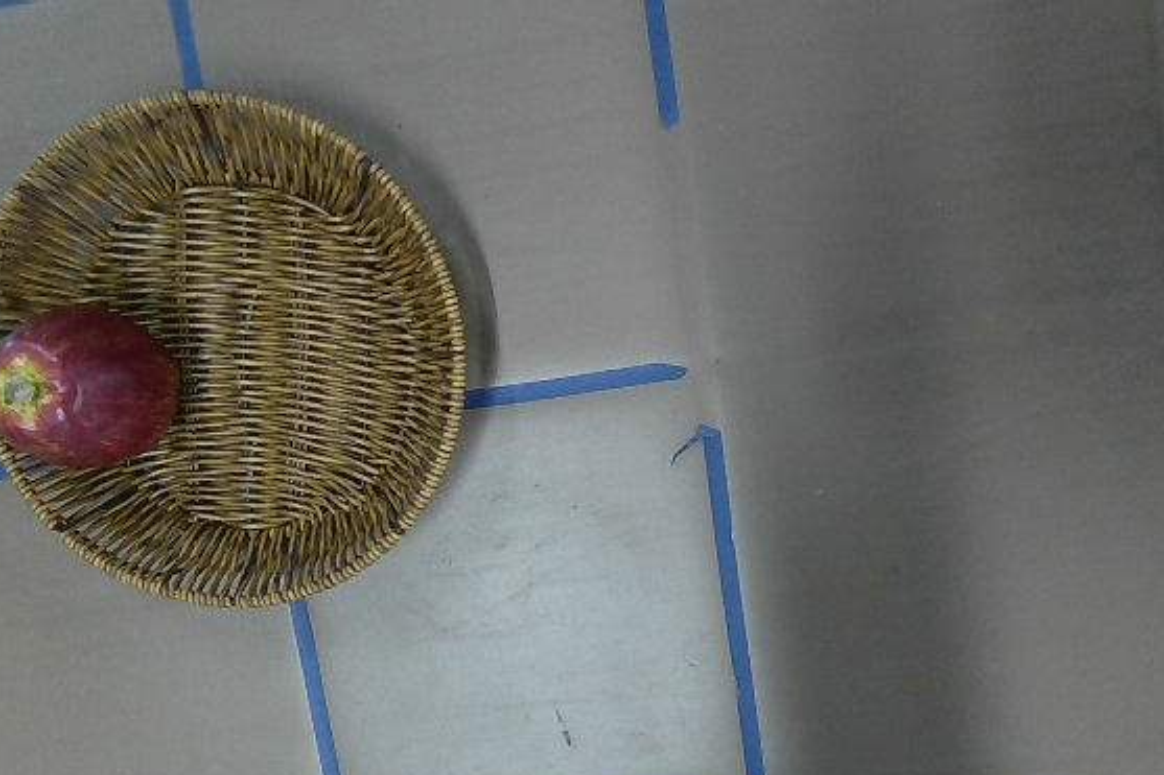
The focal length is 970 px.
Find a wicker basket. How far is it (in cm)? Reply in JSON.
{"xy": [214, 218], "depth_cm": 48.8}
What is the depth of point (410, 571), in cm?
51.8
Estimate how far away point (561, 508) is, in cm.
50.9
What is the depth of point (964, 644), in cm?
51.0
